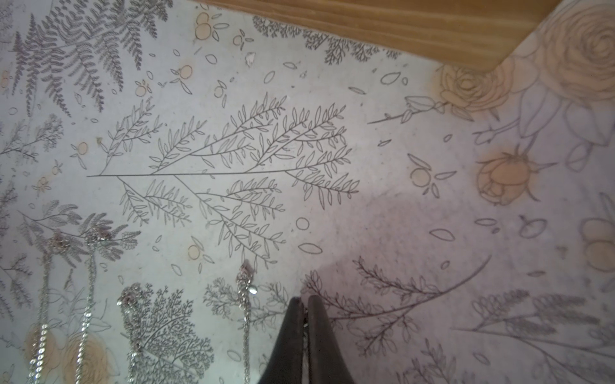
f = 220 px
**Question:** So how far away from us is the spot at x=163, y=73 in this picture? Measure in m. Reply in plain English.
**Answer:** Relative to the camera, the spot at x=163, y=73 sits at a depth of 0.120 metres.

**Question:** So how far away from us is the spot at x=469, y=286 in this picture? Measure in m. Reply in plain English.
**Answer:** Relative to the camera, the spot at x=469, y=286 sits at a depth of 0.092 metres.

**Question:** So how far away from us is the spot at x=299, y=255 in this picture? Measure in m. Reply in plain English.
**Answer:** Relative to the camera, the spot at x=299, y=255 sits at a depth of 0.104 metres.

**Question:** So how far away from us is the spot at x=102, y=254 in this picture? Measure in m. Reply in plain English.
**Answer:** Relative to the camera, the spot at x=102, y=254 sits at a depth of 0.120 metres.

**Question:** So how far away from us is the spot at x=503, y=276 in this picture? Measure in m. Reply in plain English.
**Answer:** Relative to the camera, the spot at x=503, y=276 sits at a depth of 0.091 metres.

